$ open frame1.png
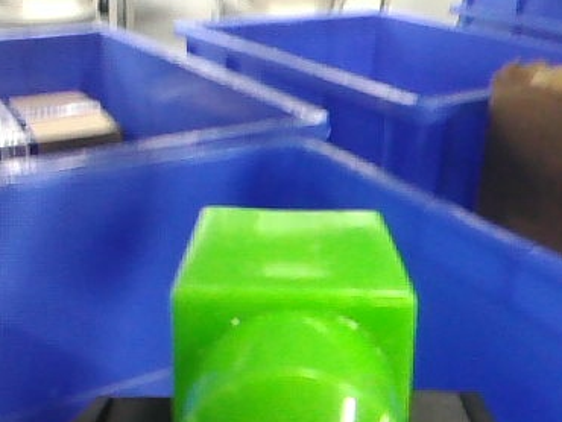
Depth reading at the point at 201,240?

11.2 cm from the camera.

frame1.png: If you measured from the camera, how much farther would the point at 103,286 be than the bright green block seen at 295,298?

About 38.3 cm.

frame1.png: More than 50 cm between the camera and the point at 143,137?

yes

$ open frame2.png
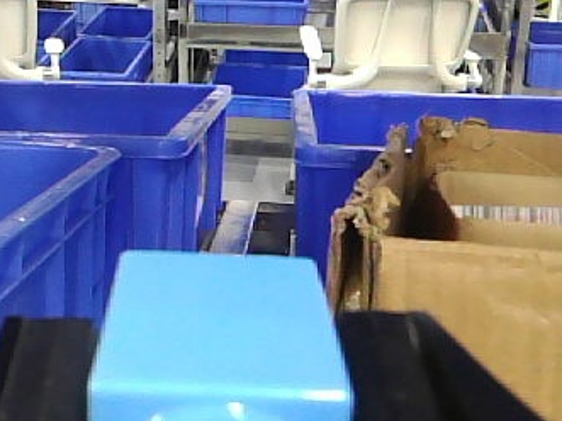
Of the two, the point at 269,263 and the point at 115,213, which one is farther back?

The point at 115,213 is the more distant one.

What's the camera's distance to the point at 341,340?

It's roughly 10.8 cm from the lens.

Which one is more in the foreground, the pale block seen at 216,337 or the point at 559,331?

It looks like the pale block seen at 216,337 is nearer.

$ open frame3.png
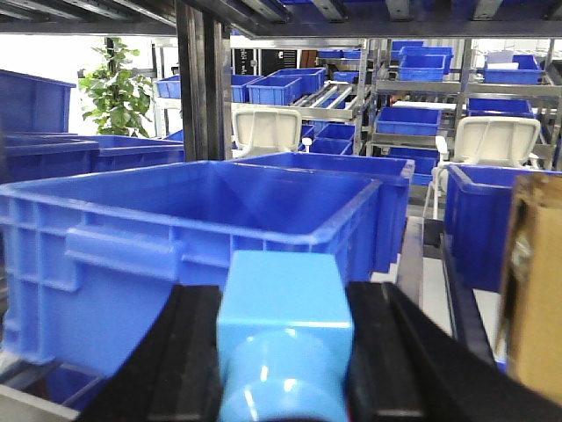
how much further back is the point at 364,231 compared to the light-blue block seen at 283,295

Something like 48.0 cm.

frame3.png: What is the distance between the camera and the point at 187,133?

The point at 187,133 sits about 94.8 cm away.

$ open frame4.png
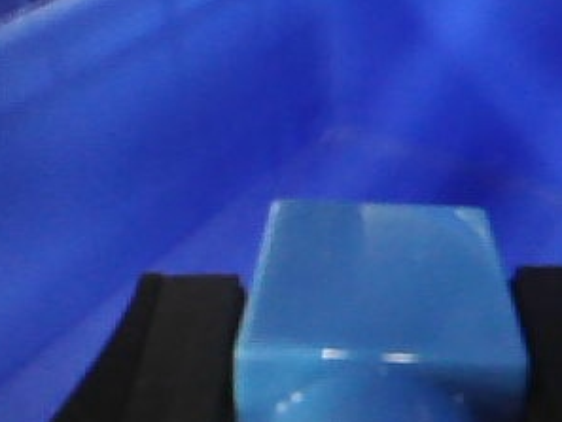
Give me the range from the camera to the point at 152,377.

About 9.6 cm from the camera.

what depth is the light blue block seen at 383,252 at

11.0 cm or so.

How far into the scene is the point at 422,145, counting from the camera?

The point at 422,145 sits about 58.3 cm away.

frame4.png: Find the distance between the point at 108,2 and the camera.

Estimated at 41.3 cm.

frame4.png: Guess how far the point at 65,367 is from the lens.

About 44.5 cm from the camera.

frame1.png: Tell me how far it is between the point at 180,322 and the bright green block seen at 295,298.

It's about 1.5 cm.

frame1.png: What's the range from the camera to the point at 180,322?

That's 9.6 cm.

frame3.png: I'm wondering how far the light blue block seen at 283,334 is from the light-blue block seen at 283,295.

That's roughly 1.1 cm.

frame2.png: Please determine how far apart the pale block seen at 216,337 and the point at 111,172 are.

Roughly 50.6 cm in a straight line.

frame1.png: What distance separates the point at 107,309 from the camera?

Maybe 48.4 cm.

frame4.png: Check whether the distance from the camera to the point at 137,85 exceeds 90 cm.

no

